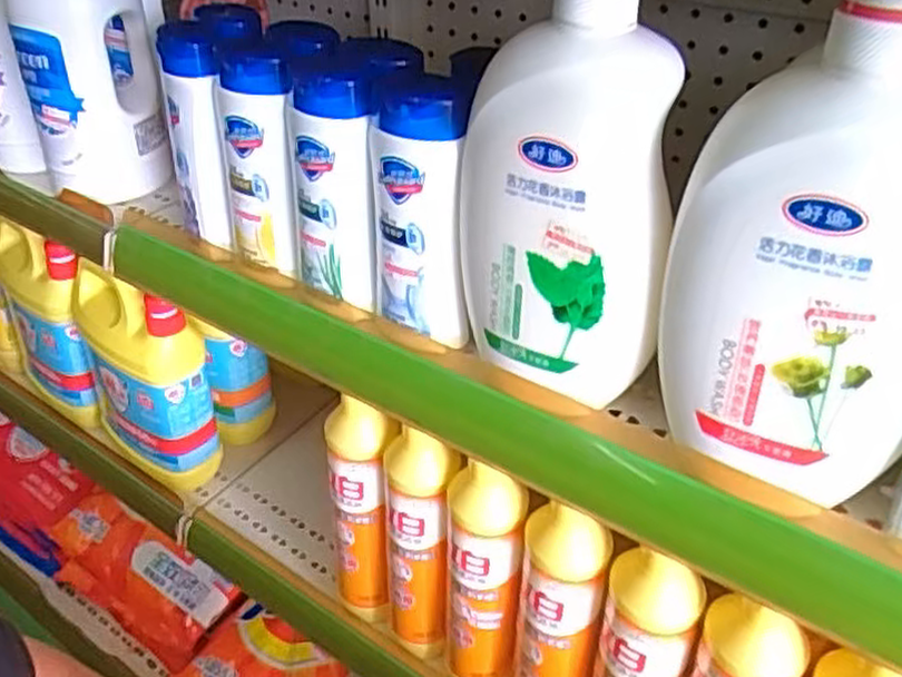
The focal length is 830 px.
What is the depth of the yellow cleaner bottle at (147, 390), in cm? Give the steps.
Edge pixels: (125, 281), (178, 492)
Physical span ~ 20.4 cm
Span in pixels = sqrt((178 - 125)**2 + (492 - 281)**2) = 218 px
Distance = focal length * physical span / span in pixels = 830 * 20.4 / 218 = 77.7 cm
